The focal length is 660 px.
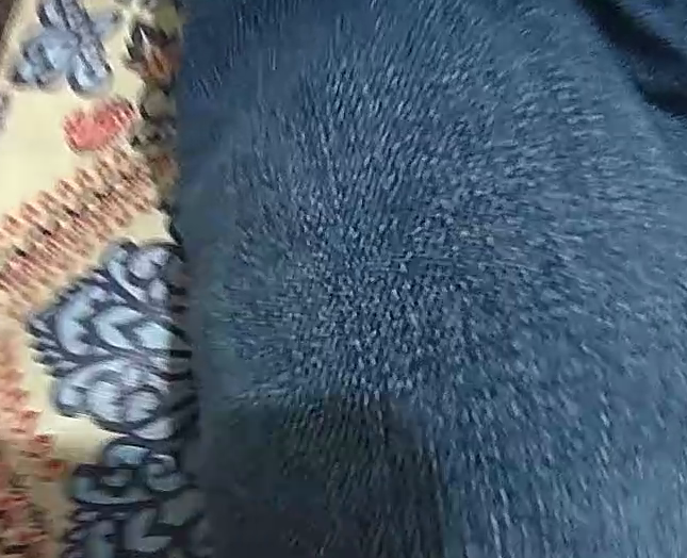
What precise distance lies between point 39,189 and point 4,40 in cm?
4.5

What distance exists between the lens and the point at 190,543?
0.100m

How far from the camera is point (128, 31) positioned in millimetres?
137

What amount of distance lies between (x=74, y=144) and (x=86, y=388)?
1.96 inches

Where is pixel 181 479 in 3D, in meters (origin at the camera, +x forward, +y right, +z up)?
(0.104, -0.028, -0.032)

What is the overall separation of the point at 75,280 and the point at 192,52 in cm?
4.8

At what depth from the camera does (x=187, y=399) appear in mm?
109

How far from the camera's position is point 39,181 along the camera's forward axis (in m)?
0.118

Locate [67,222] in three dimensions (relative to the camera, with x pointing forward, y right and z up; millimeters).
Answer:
(116, -52, 12)

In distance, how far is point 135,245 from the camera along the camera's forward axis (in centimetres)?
11.8

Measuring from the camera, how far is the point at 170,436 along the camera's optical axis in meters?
0.106

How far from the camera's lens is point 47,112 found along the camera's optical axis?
0.125 m

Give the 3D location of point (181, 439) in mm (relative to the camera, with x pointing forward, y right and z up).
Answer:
(106, -28, -26)

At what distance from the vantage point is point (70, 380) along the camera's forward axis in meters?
0.104

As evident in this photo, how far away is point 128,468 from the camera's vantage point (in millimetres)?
101
